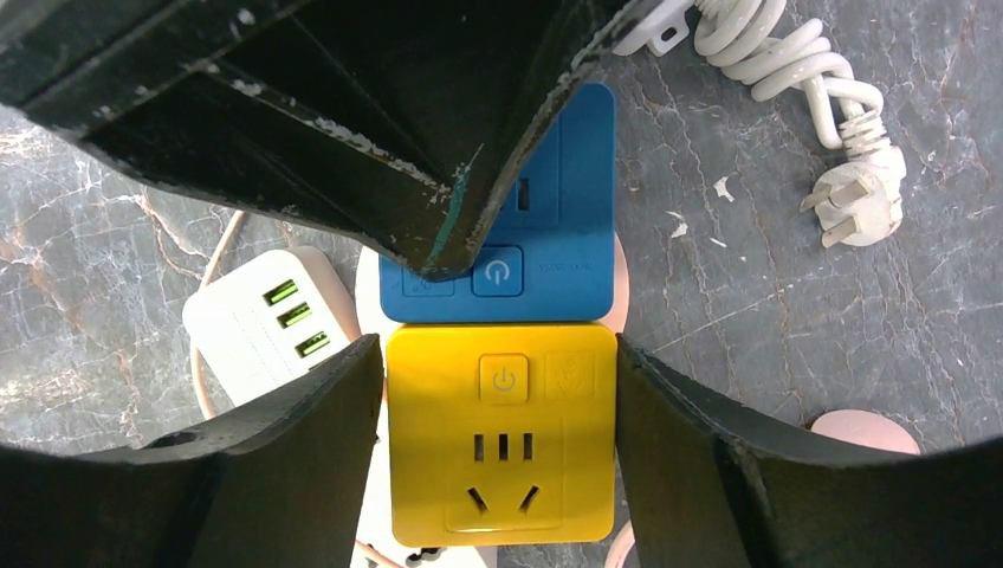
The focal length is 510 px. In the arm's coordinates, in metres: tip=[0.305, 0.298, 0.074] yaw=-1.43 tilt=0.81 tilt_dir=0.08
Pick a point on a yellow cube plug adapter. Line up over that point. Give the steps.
Yellow cube plug adapter: pixel (503, 438)
Spot straight below the gripper: (493, 343)
Offset right in the picture: about 0.001 m
Offset up in the picture: about -0.020 m
Picture right, in the arm's axes = (cos(yaw), sin(yaw)) = (cos(-1.43), sin(-1.43)) = (0.140, -0.990)
Picture up, in the arm's axes = (-sin(yaw), cos(yaw)) = (0.990, 0.140)
Move = offset right * picture right + offset up * picture up = 0.001 * (0.140, -0.990) + (-0.020) * (0.990, 0.140) = (-0.020, -0.004) m
Goal = tip + move = (0.305, 0.298) + (-0.020, -0.004) = (0.285, 0.294) m
Distance to move = sqrt((-0.020)^2 + (-0.004)^2) = 0.02040 m
Lined up before the move (within 0.02 m)? 0.02040 >= 0.02, so no
